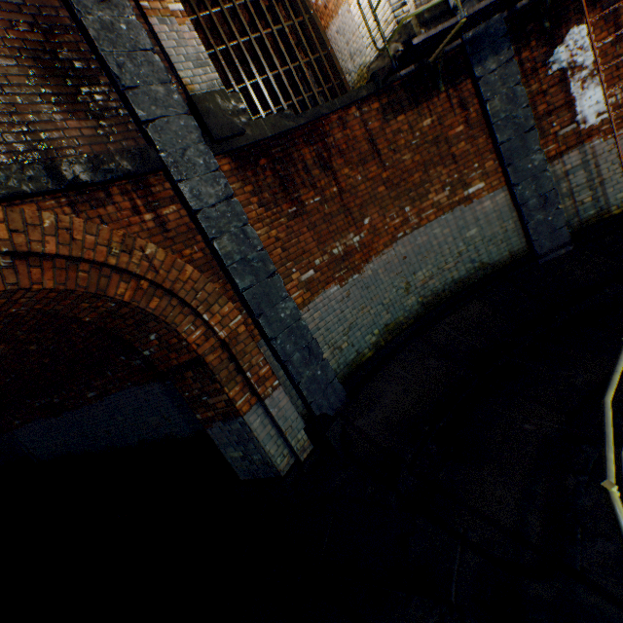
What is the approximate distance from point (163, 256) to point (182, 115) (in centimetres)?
190

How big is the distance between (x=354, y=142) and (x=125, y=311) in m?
4.51

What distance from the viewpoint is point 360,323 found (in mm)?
5582

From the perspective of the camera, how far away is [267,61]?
12180 mm

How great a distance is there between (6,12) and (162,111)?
4.98ft

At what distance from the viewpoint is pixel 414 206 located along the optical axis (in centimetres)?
584

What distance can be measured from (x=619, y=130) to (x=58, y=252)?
8665 mm

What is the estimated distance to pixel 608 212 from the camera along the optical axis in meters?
5.98

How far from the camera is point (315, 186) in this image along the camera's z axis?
5.18 metres

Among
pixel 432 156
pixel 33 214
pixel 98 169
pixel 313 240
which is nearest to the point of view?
pixel 33 214

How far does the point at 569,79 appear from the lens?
17.8 feet

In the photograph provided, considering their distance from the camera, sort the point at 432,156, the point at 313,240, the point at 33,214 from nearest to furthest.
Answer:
the point at 33,214 < the point at 313,240 < the point at 432,156

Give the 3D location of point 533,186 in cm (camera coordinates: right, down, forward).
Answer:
(414, -233, 580)

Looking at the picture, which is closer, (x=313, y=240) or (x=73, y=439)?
(x=313, y=240)

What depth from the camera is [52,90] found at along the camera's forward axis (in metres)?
3.28

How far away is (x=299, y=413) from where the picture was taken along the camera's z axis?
4711mm

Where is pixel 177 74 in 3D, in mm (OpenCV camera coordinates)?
(-1759, -3115, 4094)

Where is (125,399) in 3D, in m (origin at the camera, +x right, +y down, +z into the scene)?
(-3.85, 1.82, 6.44)

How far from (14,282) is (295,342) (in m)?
3.10

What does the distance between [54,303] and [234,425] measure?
8.35 feet

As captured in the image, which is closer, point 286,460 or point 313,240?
point 286,460

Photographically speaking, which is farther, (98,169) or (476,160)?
(476,160)

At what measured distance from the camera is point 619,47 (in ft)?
16.9
